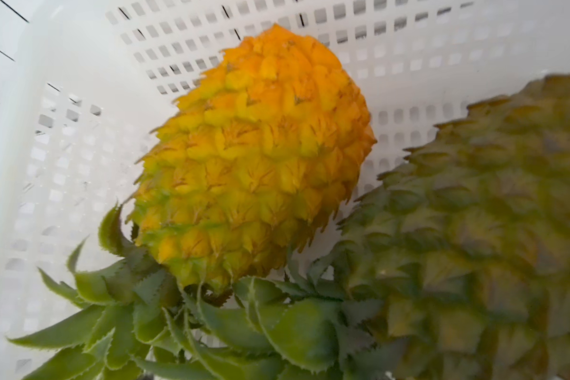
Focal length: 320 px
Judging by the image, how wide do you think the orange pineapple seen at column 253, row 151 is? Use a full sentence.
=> The estimated width of the orange pineapple seen at column 253, row 151 is 0.125 m.
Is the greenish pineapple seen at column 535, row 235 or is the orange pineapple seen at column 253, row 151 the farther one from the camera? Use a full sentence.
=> Measured from the camera, the farther of the greenish pineapple seen at column 535, row 235 and the orange pineapple seen at column 253, row 151 is the orange pineapple.
